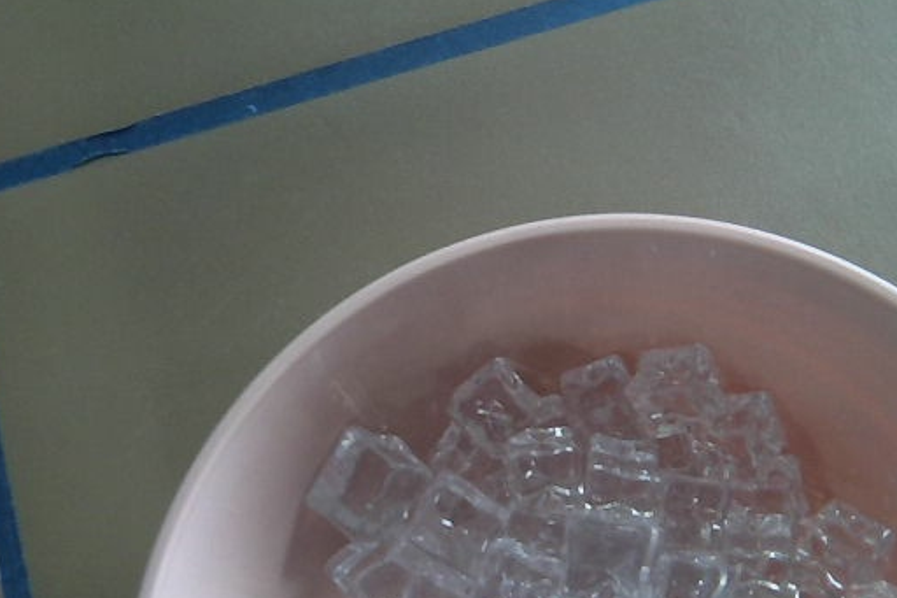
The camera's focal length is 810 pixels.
<question>Is the ice near (370,483) more than 6 centimetres wide, edge to edge?</question>
<answer>No</answer>
